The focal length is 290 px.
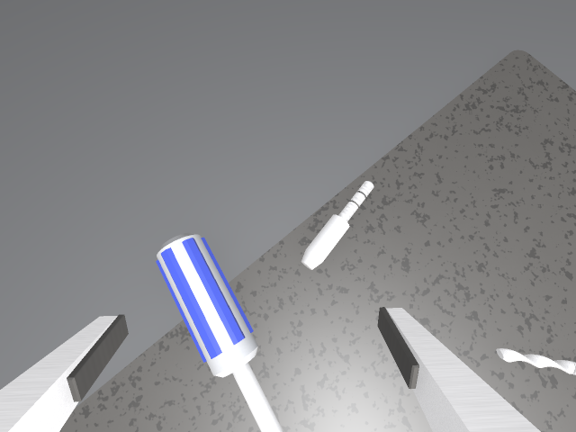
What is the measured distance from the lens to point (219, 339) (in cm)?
12.9

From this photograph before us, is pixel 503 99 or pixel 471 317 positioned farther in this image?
pixel 503 99

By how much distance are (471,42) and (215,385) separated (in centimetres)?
28.4

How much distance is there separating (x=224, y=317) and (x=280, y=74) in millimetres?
163

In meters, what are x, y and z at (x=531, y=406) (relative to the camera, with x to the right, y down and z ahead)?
(0.126, 0.098, 0.148)

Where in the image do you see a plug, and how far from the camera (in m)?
(334,229), 0.158 m

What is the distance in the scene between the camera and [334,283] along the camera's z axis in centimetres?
16.2

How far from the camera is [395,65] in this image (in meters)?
0.204

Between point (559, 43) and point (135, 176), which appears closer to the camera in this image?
point (135, 176)

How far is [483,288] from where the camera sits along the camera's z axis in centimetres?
16.3

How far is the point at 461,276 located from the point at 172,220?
0.565ft

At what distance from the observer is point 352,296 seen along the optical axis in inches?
6.30

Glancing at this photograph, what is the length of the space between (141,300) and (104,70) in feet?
0.522

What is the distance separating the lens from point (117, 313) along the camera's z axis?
0.157 metres

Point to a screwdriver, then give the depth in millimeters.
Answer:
[214, 318], 132 millimeters

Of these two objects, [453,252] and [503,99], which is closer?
[453,252]

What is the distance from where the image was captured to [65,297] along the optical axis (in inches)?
6.23

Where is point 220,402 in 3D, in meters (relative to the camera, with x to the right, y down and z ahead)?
(-0.034, 0.095, 0.145)

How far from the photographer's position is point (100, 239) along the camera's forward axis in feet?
0.548
